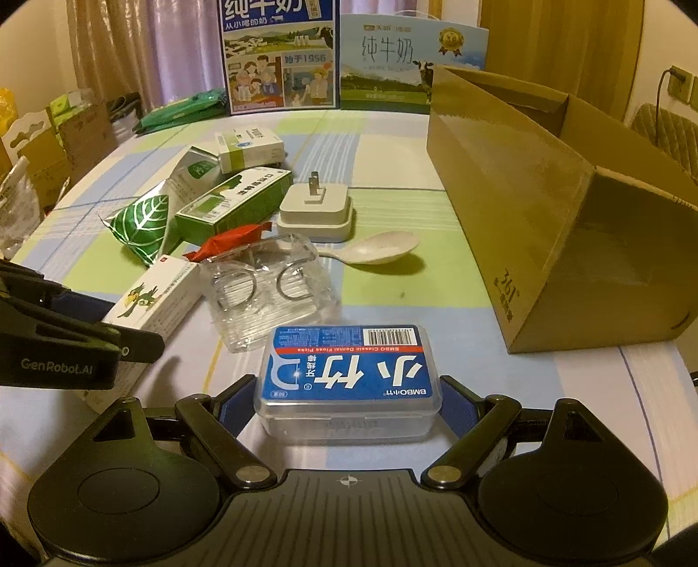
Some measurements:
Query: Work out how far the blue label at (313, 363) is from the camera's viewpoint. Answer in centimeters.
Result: 13.4 cm
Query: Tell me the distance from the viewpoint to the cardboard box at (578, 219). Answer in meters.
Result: 0.117 m
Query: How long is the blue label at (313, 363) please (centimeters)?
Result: 6.7 cm
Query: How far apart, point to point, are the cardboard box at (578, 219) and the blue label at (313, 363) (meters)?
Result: 0.134 m
